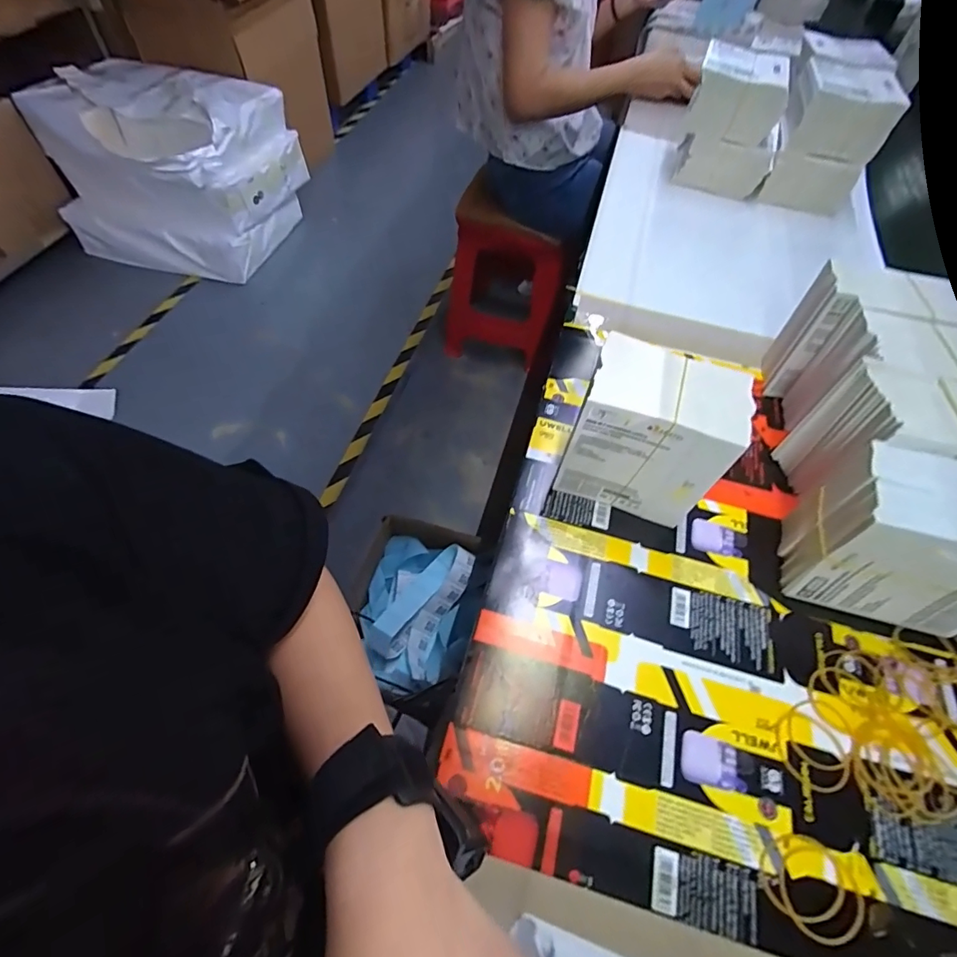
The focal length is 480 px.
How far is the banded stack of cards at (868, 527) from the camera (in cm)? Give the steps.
Opposite edges: (874, 441), (874, 620)
Real span ~ 13.4 cm
Apparent span = 620 - 441 = 179 px
Depth = focal length * real span / apparent span = 480 * 13.4 / 179 = 35.9 cm
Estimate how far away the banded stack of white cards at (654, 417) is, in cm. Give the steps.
Opposite edges: (587, 395), (748, 448)
Real span ~ 13.8 cm
Apparent span = sqrt((748 - 587)**2 + (448 - 395)**2) = 169 px
Depth = focal length * real span / apparent span = 480 * 13.8 / 169 = 39.2 cm
